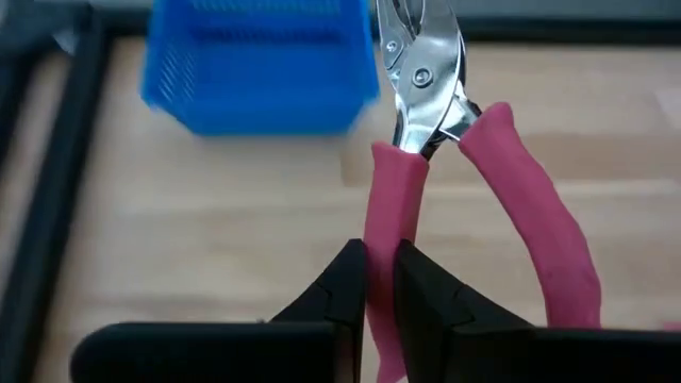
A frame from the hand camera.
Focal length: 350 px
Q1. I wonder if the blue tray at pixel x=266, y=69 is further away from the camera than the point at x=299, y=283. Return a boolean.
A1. true

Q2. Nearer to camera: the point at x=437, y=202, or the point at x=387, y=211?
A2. The point at x=387, y=211, it seems.

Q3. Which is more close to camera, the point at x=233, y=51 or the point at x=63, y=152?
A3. I'd say the point at x=63, y=152.

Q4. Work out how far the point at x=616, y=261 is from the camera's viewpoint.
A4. 26.5 centimetres or so.

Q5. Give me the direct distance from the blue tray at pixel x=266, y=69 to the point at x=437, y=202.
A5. Around 18.4 centimetres, point to point.

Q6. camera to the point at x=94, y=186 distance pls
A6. Roughly 25.0 centimetres.

